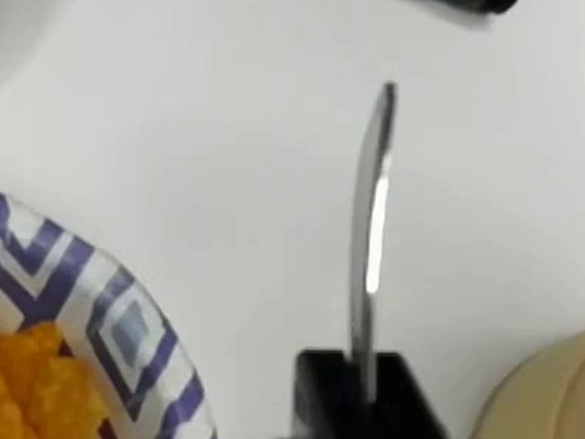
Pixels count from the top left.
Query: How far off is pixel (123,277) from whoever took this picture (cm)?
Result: 25.8 cm from the camera.
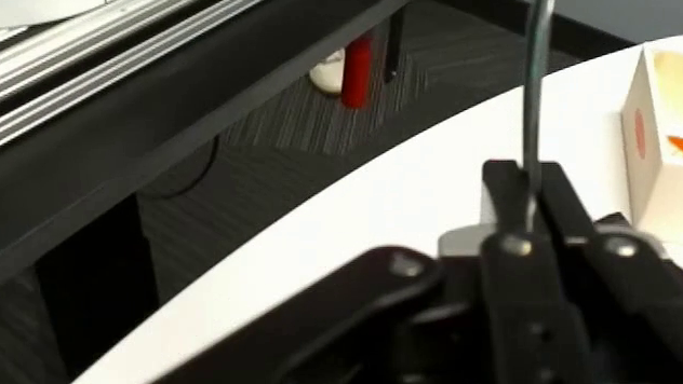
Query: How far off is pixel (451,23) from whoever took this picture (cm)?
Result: 212.3 cm from the camera.
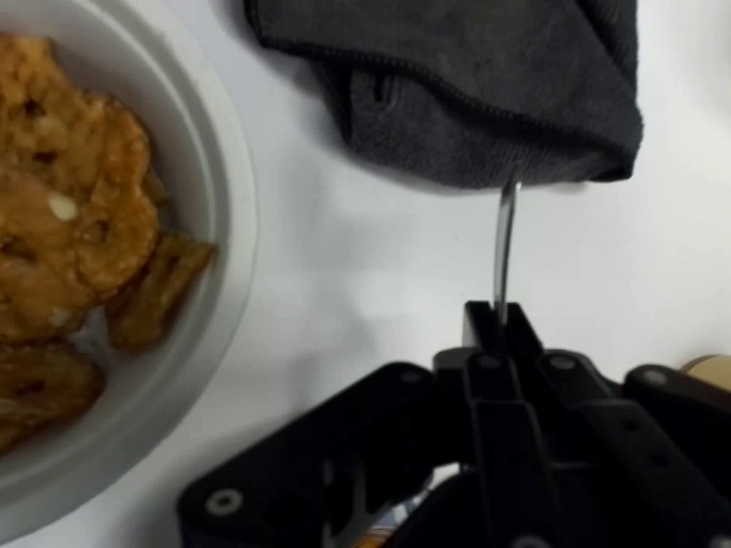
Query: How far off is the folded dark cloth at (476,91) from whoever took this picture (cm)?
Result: 20.5 cm from the camera.
